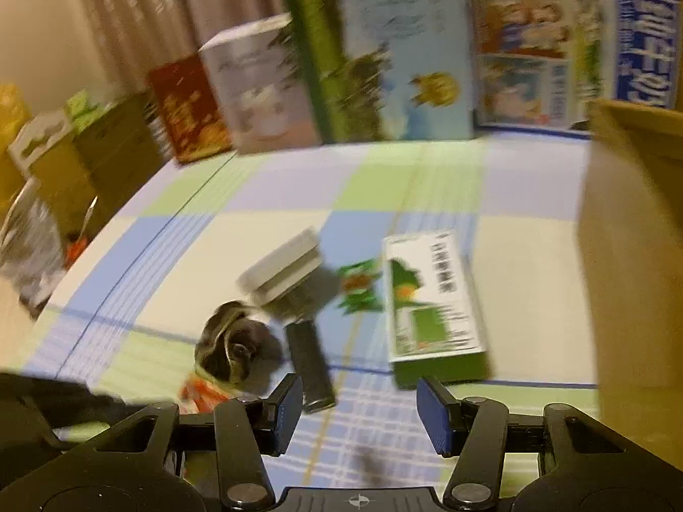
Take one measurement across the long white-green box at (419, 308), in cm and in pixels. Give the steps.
Physical size ~ 5.7 cm
Endpoints: (386, 312), (474, 303)
Apparent size = sqrt((474 - 386)**2 + (312 - 303)**2) = 88 px
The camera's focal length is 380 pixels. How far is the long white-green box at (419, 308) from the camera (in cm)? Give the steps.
Distance from the camera = focal length * physical size / apparent size = 380 * 5.7 / 88 = 24.6 cm
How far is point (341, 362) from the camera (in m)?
0.263
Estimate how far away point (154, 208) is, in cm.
48.3
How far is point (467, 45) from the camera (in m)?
0.361
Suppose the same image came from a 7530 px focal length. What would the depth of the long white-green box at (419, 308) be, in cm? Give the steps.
Distance from the camera = focal length * physical size / apparent size = 7530 * 5.7 / 88 = 487.7 cm
